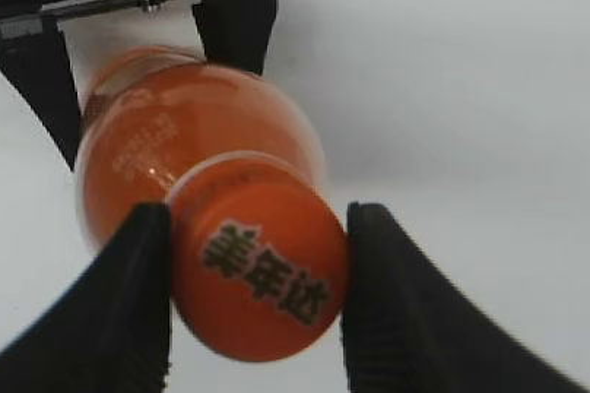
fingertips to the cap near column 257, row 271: 1.5 centimetres.
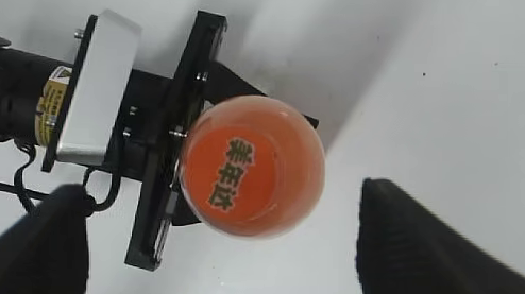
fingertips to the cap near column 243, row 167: 3.3 centimetres.
